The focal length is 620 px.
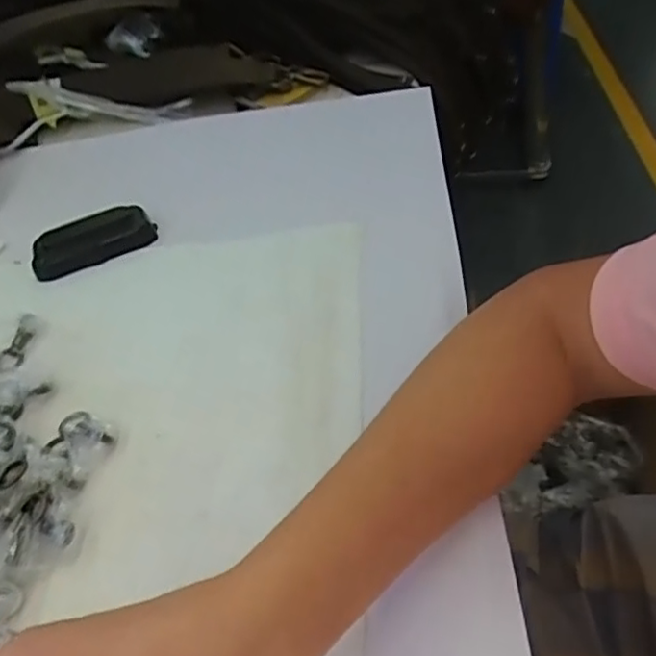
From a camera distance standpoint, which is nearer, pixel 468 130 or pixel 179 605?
pixel 179 605

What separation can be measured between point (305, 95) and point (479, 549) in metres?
0.55

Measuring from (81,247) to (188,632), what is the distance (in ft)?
1.30

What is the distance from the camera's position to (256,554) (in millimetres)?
264

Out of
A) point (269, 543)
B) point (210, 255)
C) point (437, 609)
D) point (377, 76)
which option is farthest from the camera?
point (377, 76)

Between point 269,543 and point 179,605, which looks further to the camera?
point 269,543

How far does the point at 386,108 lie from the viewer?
665mm

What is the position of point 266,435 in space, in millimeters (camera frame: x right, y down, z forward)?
(-40, 70, 409)

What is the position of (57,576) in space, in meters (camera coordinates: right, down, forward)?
(-0.157, 0.144, 0.363)

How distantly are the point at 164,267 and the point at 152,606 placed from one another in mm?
342

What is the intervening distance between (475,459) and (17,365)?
13.92 inches

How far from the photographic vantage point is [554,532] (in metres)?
0.49

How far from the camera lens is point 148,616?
239 millimetres

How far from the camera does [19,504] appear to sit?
39.3 cm

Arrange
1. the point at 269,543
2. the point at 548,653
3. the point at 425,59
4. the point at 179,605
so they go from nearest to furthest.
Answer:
1. the point at 179,605
2. the point at 269,543
3. the point at 548,653
4. the point at 425,59

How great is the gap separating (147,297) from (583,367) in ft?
1.12

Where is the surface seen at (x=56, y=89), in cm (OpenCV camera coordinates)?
(-31.2, -27.3, 71.9)

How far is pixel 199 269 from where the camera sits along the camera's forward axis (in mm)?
535

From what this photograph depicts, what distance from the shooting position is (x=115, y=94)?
2.453 ft

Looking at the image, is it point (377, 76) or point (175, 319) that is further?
point (377, 76)

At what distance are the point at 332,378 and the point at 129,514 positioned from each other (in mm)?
154

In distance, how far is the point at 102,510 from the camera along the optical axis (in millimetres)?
392

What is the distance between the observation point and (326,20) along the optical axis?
0.73 metres
